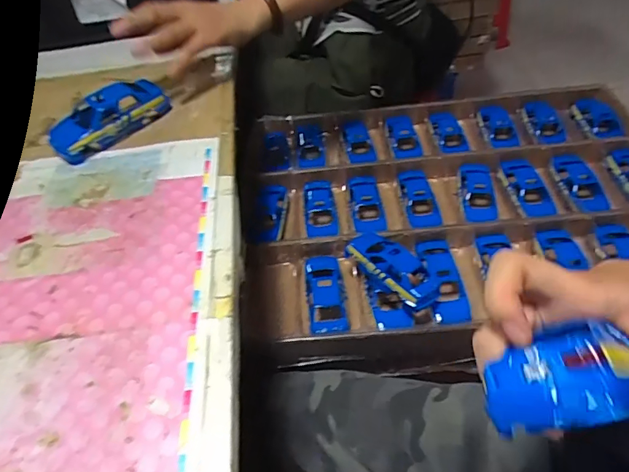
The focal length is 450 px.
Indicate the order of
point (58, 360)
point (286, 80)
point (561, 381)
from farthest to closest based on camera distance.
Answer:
point (286, 80)
point (58, 360)
point (561, 381)

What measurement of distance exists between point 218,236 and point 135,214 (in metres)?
0.086

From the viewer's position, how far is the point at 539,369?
0.157 meters

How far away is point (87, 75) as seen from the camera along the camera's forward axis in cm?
57.9

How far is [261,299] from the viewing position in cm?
64.4

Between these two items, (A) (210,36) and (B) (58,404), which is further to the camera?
(A) (210,36)

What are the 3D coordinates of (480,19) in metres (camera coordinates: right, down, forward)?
(0.446, -0.581, 1.201)

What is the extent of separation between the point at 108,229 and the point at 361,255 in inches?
11.62

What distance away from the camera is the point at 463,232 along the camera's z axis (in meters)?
0.617

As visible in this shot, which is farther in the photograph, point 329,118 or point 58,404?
point 329,118

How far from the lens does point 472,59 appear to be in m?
1.334

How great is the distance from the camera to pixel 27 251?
0.385 m

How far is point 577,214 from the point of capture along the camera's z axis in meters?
0.609

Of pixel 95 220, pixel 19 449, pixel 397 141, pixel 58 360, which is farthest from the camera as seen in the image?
pixel 397 141

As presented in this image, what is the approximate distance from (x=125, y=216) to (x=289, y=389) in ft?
0.845

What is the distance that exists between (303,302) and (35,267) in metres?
0.304

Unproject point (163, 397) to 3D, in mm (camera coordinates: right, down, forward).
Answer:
(-99, 106, 293)

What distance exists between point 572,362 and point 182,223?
1.058 ft

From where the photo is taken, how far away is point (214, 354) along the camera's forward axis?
313 millimetres

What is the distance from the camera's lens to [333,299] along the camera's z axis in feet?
1.832

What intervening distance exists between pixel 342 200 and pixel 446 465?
39.6 cm

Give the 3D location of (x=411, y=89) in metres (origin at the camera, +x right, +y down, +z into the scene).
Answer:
(0.230, -0.347, 1.059)

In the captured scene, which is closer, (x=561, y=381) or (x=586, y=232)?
(x=561, y=381)
